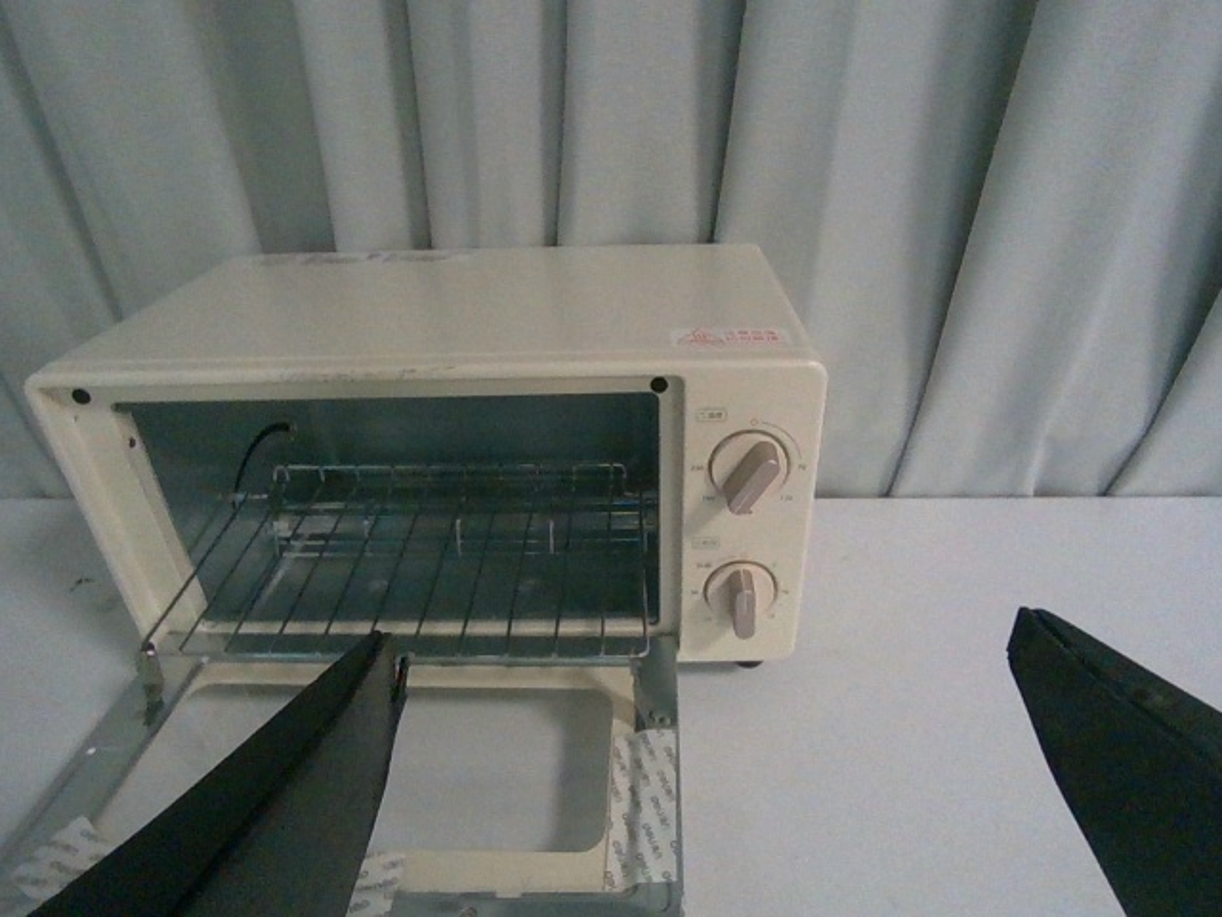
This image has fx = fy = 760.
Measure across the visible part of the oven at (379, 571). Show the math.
Physical size ≈ 34.2 cm
Opposite edges: (105, 559), (800, 590)
Size in the image = √((800 - 105)² + (590 - 559)²) = 696 px
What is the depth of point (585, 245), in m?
0.48
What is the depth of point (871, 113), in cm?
43.3
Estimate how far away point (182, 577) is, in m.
0.38
